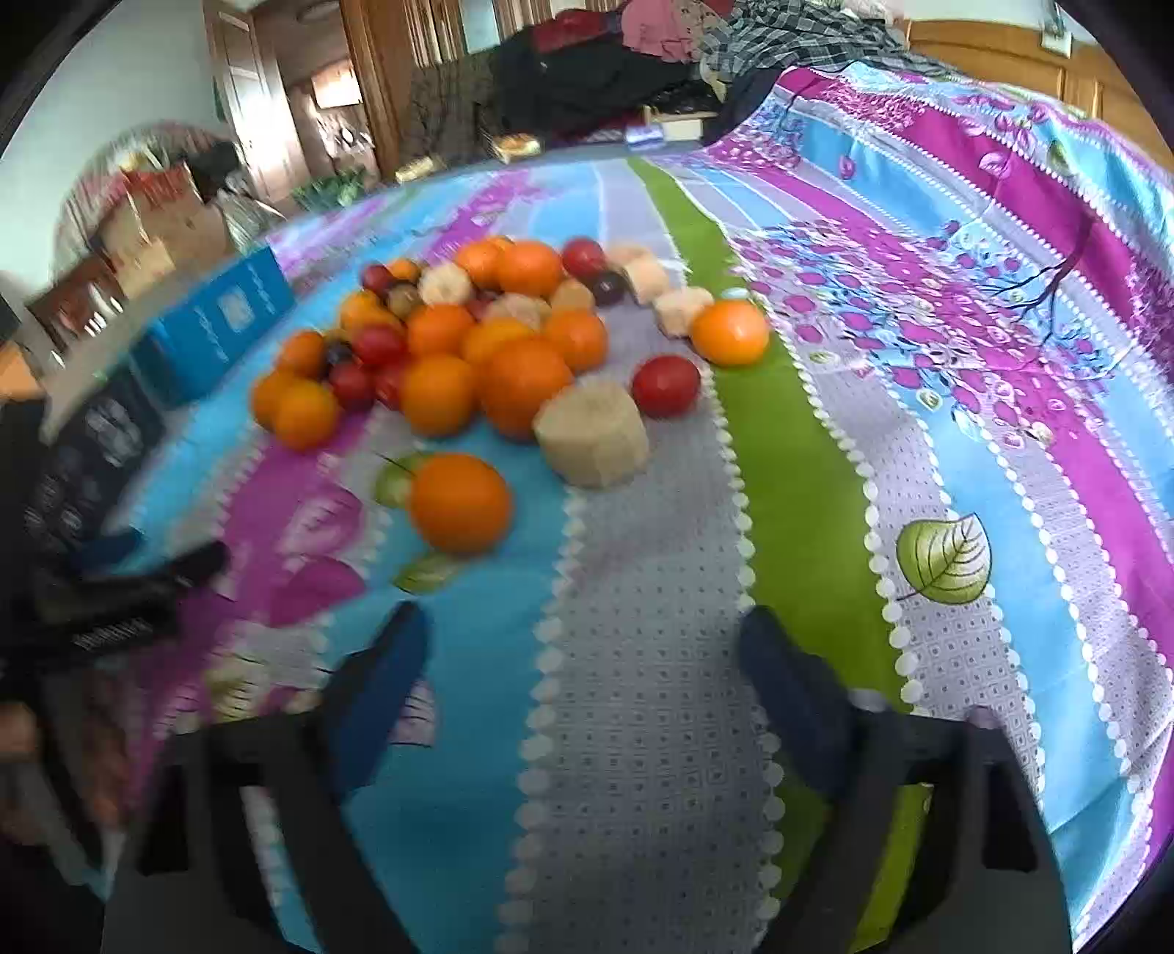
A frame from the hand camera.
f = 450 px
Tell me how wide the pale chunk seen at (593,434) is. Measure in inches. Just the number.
1.4
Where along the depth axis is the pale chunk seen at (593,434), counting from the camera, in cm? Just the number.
14.8
